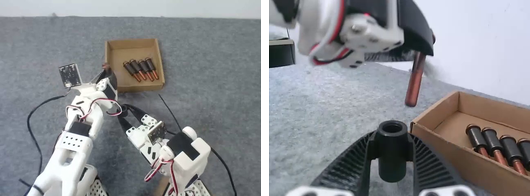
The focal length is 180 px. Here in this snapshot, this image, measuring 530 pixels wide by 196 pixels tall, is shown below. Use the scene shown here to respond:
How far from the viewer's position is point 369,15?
8.8 centimetres

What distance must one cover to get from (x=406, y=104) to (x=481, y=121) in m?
0.218

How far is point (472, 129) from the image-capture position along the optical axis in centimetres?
26.2

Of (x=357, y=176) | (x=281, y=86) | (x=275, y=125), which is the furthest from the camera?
(x=281, y=86)

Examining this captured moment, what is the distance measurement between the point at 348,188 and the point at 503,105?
0.957ft

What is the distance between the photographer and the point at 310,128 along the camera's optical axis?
26.6 cm

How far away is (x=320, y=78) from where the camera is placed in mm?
470

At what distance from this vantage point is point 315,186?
0.246 feet

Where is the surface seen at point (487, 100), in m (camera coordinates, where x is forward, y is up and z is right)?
(0.313, -0.004, 0.141)

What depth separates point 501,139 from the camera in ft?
0.808

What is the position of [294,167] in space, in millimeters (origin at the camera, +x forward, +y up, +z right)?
(198, -74, -118)

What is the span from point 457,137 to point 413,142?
0.176 meters

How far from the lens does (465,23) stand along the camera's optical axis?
1.433ft

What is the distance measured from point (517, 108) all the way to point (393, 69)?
39.8cm

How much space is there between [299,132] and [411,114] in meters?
0.177

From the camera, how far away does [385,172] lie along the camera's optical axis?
11.8 centimetres

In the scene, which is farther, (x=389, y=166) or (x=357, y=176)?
(x=389, y=166)

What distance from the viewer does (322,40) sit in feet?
0.303

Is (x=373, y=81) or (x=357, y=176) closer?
(x=357, y=176)

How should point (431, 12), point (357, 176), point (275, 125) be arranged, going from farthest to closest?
point (431, 12) > point (275, 125) > point (357, 176)

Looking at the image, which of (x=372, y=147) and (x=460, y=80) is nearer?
(x=372, y=147)

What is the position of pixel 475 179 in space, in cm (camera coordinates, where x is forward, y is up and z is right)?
(19.1, -8.4, 7.4)

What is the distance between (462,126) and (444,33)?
0.279 meters
